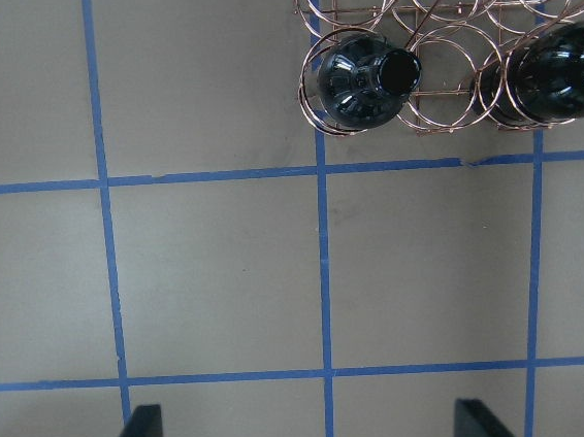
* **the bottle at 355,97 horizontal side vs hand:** right
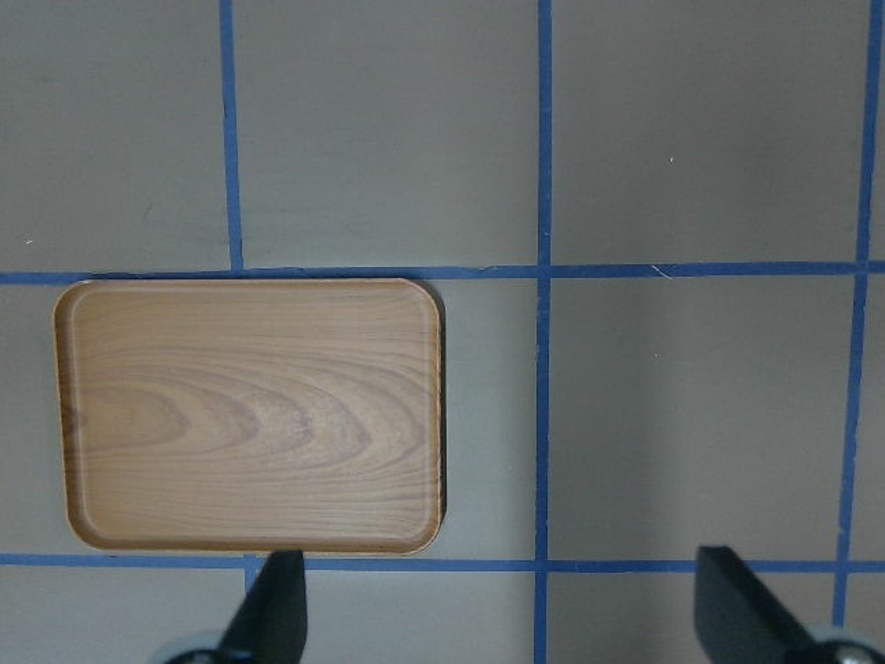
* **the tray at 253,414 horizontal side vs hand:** left
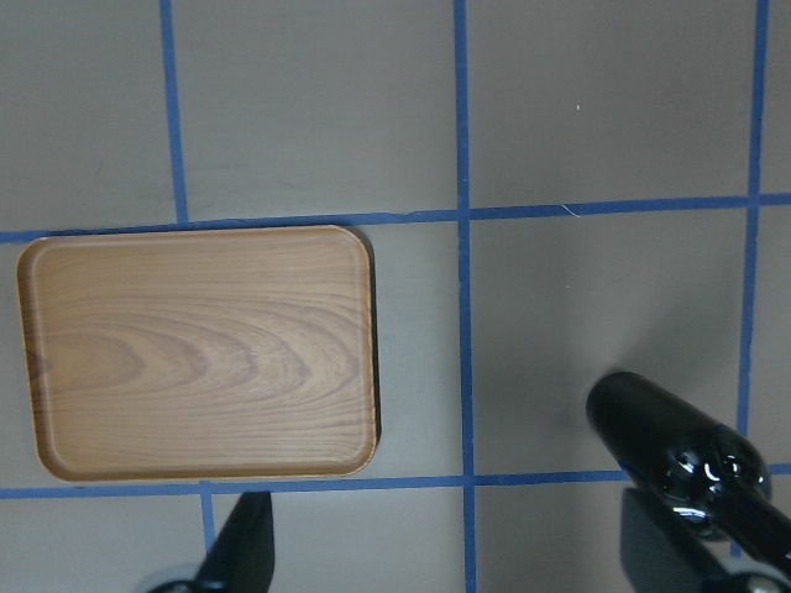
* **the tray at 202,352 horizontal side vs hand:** left
